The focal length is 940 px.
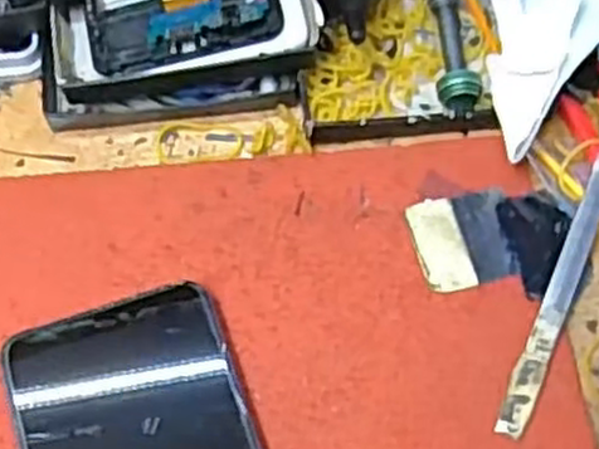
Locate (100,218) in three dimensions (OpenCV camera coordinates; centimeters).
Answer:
(-7.3, -0.2, 33.9)

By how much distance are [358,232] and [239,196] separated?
0.04 meters

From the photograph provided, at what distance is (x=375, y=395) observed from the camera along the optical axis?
31.5cm

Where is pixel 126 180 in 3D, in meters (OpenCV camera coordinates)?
(-0.065, -0.016, 0.347)

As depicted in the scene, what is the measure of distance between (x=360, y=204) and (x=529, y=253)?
63 mm

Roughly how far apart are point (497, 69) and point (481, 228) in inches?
2.39

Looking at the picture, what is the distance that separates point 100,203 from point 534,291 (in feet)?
0.52

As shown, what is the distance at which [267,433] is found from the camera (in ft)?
1.01

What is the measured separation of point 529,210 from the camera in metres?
0.35

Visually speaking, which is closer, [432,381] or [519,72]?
[432,381]

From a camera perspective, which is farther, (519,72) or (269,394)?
(519,72)

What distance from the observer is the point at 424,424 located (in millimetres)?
311

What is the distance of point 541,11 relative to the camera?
34.8cm

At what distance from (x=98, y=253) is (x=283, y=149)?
80 millimetres

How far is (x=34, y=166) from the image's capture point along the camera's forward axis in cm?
35.4

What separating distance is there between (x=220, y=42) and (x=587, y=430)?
0.19 m

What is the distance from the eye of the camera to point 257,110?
0.36 meters

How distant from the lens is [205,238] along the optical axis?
1.111 feet

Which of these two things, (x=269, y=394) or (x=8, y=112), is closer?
(x=269, y=394)

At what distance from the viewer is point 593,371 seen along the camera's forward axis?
0.33m

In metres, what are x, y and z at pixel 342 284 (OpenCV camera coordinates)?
(0.015, 0.021, 0.333)
